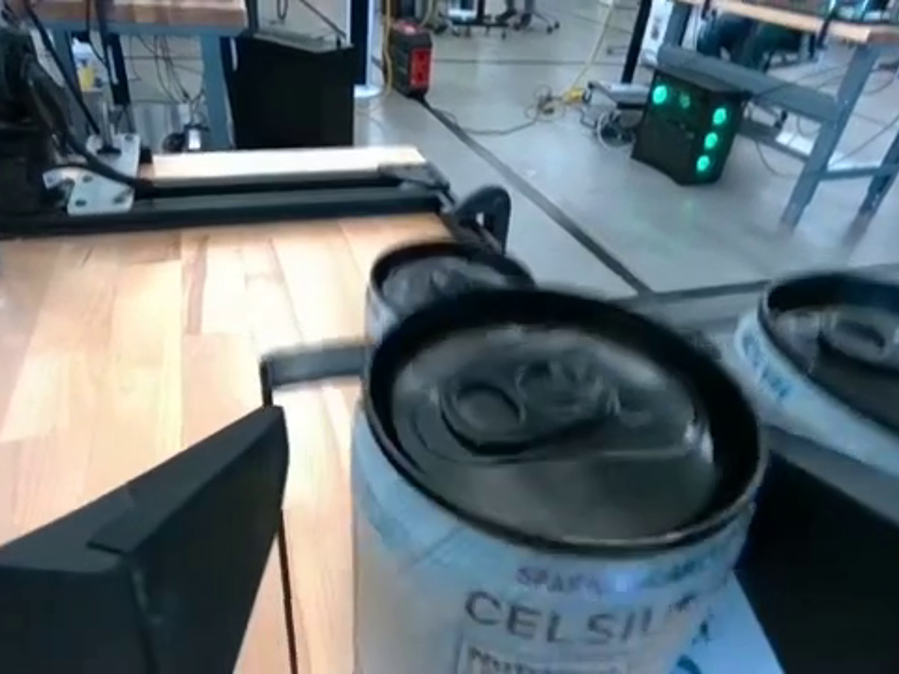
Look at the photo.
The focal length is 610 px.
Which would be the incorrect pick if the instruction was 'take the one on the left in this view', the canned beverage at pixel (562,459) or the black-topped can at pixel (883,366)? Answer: The black-topped can
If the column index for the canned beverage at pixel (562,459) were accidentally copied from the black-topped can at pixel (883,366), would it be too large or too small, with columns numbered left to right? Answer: Too large
